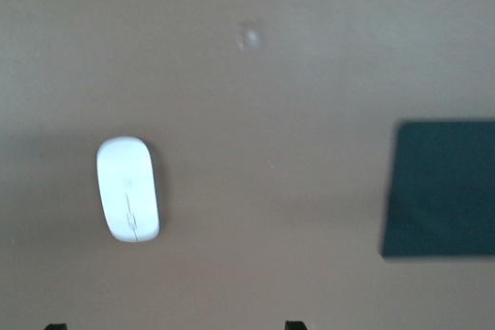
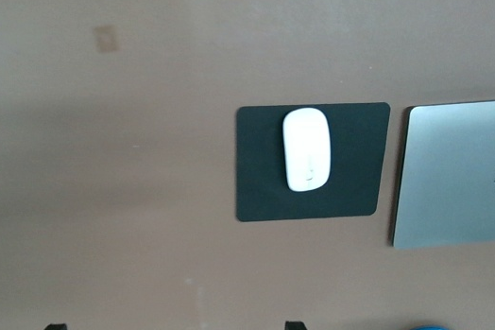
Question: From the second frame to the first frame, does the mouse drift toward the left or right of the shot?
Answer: left

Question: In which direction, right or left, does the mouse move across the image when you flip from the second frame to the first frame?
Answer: left

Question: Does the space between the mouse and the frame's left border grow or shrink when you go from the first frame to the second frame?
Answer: grow

